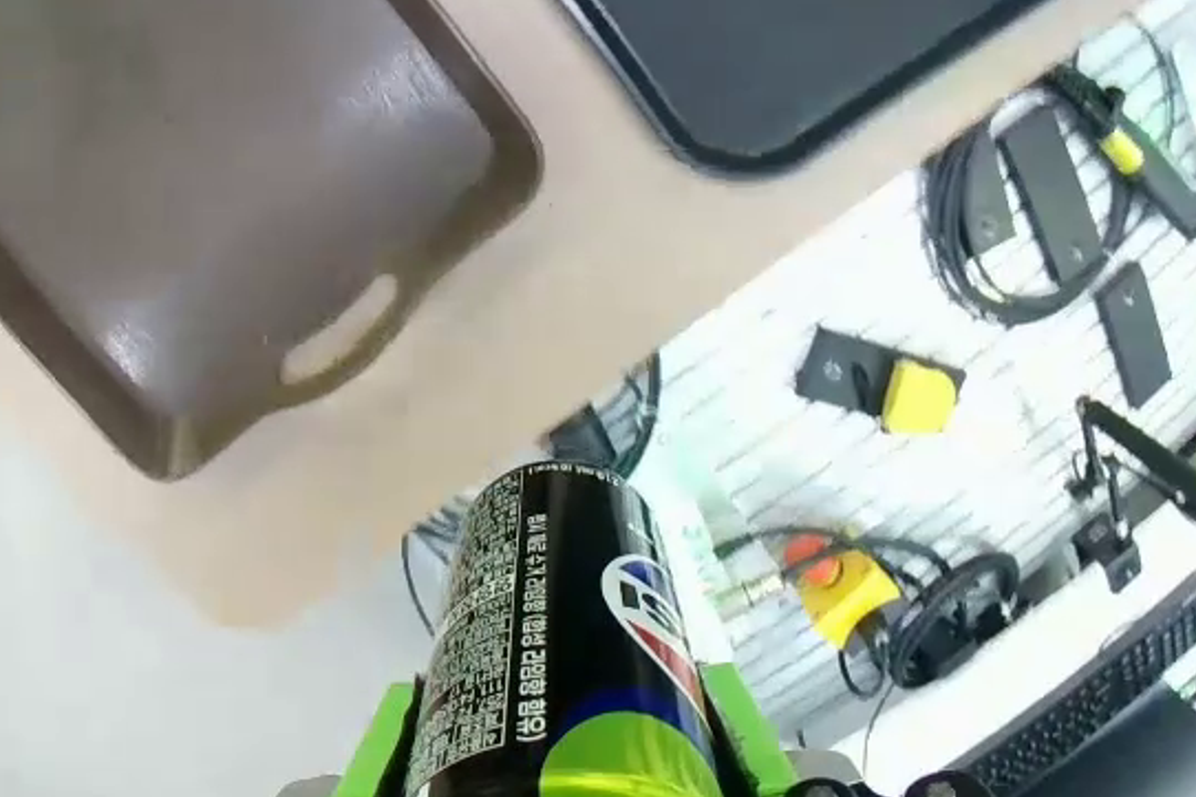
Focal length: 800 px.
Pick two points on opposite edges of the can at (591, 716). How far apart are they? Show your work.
Real size ≈ 4.3 cm
Endpoints: (418, 724), (705, 711)
Apparent size = sqrt((705 - 418)^2 + (724 - 711)^2) = 287 px
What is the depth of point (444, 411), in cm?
44.4
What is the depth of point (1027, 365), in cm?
63.7
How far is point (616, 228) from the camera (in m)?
0.403
